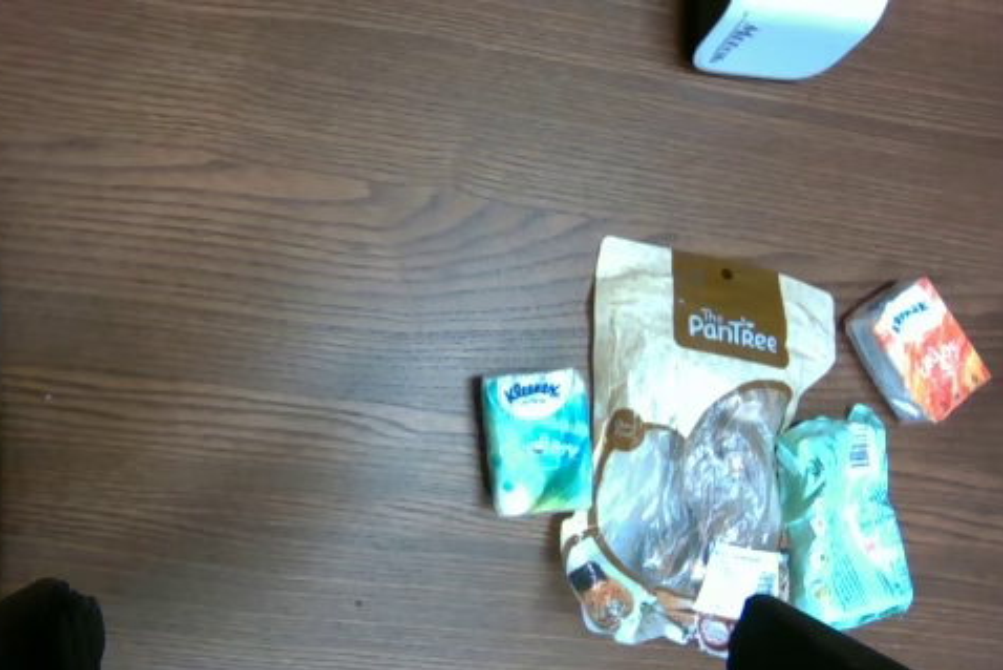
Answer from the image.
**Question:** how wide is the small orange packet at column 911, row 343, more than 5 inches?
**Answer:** no

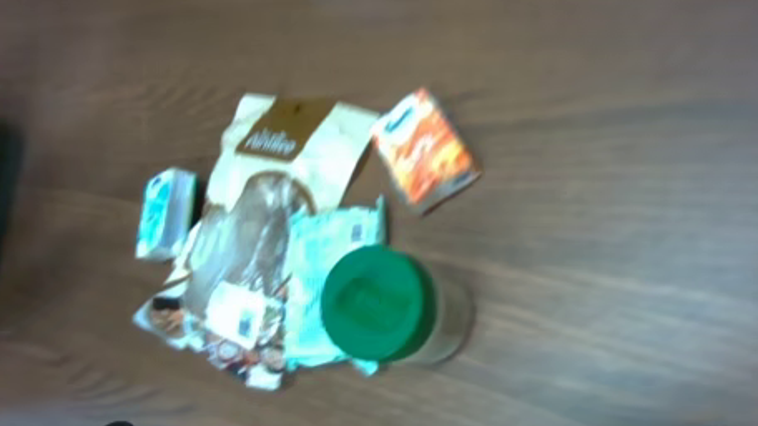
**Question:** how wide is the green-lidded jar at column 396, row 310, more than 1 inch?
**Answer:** yes

